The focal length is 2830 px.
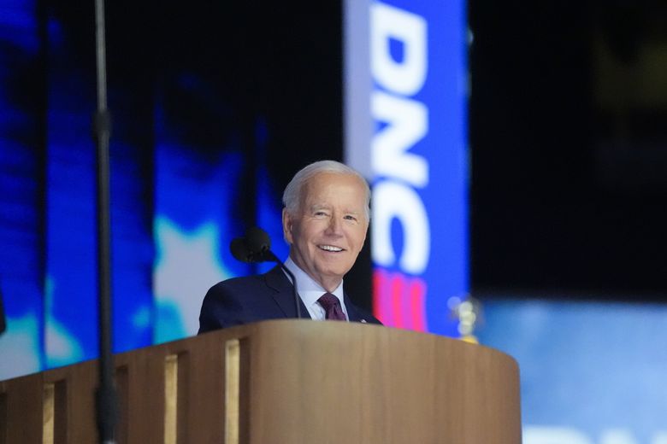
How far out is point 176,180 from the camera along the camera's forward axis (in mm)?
10531

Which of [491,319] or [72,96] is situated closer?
[72,96]

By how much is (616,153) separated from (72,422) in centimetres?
1079

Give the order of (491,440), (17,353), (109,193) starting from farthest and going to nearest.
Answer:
1. (17,353)
2. (491,440)
3. (109,193)

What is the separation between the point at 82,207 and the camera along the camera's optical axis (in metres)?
9.92

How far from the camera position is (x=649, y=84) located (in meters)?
16.2

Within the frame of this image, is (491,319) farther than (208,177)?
Yes

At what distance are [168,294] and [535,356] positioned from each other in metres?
4.80

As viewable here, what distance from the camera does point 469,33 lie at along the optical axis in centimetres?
1391

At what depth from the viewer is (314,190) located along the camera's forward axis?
720cm

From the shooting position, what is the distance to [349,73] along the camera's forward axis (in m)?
12.1

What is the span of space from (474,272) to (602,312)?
0.79 metres

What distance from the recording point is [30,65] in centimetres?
977

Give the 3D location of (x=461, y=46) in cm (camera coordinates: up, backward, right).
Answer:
(81, -1313, 59)

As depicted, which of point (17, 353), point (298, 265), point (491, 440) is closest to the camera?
point (491, 440)

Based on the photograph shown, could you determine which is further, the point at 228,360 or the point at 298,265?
the point at 298,265

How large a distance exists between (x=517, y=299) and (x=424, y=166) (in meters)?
2.73

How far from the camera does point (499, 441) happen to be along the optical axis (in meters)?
5.82

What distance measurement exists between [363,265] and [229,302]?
5.61 m

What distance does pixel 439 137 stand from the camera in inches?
507

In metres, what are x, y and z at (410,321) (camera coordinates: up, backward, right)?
(-0.44, -12.38, 0.33)

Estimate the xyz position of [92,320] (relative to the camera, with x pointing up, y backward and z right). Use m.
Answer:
(-0.35, -9.93, -0.84)

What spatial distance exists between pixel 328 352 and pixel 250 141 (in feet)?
19.8
